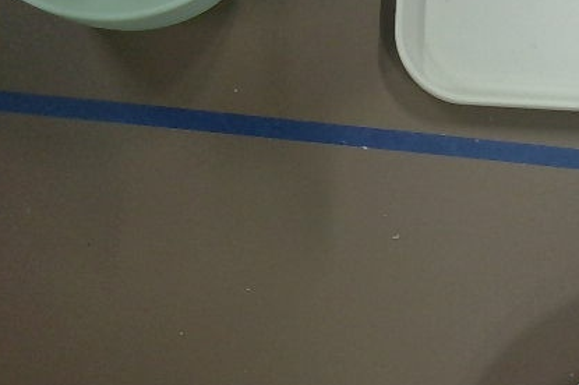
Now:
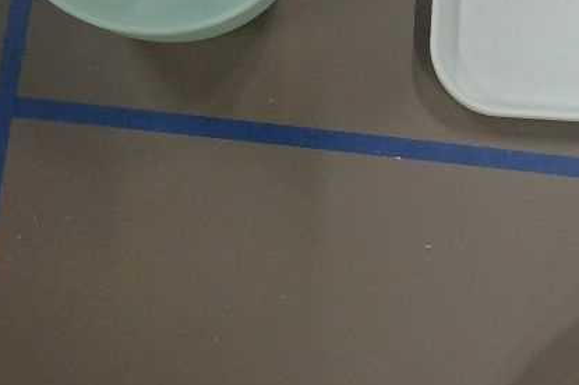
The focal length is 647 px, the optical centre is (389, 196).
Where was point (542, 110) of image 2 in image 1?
[509, 98]
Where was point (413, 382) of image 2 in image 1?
[381, 375]
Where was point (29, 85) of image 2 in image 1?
out of view
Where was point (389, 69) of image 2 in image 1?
[356, 58]
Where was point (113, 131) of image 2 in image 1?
[75, 123]
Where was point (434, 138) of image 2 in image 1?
[401, 128]
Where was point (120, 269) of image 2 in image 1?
[82, 263]
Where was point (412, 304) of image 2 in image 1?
[379, 296]
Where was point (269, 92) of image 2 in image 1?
[234, 82]
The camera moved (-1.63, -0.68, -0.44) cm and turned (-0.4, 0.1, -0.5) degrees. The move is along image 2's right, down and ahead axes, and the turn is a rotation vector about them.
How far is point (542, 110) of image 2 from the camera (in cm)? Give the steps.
Match in image 1: (509, 98)
Lens distortion: small
With the camera's turn undone = (509, 98) rotated by (0.4, -0.1, 0.5) degrees = (509, 94)
Disparity in x = 509 − 542 = -33 px
Pixels from centre = 509 − 389 = 120 px
Depth = (focal length × move right − pixels from centre × move ahead) / disparity = (647 × (-1.63) − 120 × (-0.44)) / (-33) = (-1054.61 − (-52.8)) / (-33) = -1001.81 / (-33) = 30.4 cm
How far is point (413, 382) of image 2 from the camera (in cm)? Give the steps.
Match in image 1: (381, 375)
Lens distortion: small
With the camera's turn undone = (381, 375) rotated by (0.4, -0.1, 0.5) degrees = (378, 370)
Disparity in x = 378 − 413 = -35 px
Pixels from centre = 378 − 389 = -11 px
Depth = (focal length × move right − pixels from centre × move ahead) / disparity = (647 × (-1.63) − (-11) × (-0.44)) / (-35) = (-1054.61 − 4.84) / (-35) = -1059.45 / (-35) = 30.3 cm
